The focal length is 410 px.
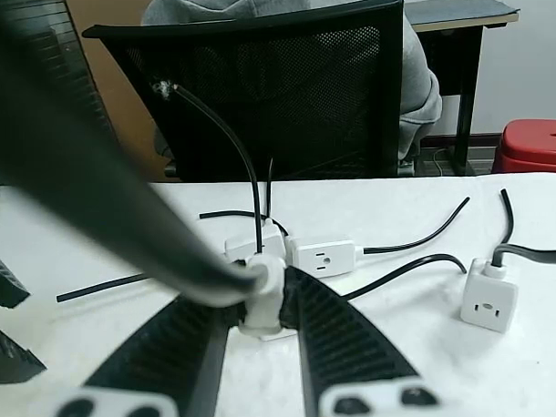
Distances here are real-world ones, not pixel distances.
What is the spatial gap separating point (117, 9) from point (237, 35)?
46.2 cm

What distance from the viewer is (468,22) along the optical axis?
1.053 m

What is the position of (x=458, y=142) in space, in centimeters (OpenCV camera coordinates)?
(66.3, -24.4, 154.3)

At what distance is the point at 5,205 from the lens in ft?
1.827

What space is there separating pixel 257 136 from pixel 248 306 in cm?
58.2

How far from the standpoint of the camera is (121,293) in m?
0.361

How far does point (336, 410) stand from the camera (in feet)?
0.246

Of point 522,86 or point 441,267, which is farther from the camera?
point 522,86

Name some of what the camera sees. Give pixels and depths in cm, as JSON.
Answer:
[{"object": "cube socket", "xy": [486, 304], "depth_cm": 26.2}, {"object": "white socket", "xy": [324, 258], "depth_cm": 32.4}, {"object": "plug", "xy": [263, 308], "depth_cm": 12.2}]

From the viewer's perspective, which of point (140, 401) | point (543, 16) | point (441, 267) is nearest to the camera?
point (140, 401)

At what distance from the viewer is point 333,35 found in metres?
0.547

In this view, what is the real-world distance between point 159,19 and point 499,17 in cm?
84.2

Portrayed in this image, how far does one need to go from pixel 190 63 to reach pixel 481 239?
18.64 inches

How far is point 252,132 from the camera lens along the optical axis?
68.3 cm

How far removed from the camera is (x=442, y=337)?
274 millimetres

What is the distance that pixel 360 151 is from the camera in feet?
2.230

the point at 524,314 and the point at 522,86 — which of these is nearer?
the point at 524,314

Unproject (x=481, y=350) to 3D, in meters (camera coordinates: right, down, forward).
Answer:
(0.127, 0.088, 0.262)
